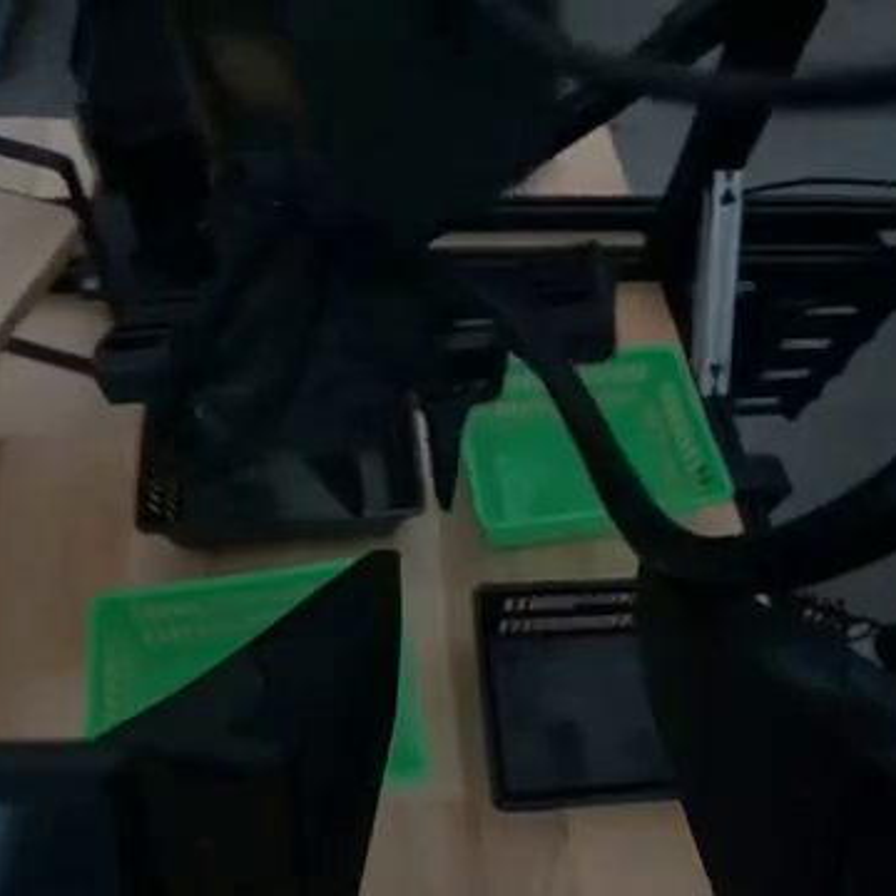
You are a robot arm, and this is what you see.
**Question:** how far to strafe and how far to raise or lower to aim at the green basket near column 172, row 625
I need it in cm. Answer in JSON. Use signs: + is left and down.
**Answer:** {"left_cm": 16.4, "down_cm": 17.6}

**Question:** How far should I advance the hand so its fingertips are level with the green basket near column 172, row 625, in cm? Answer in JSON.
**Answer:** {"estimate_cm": 27.6}

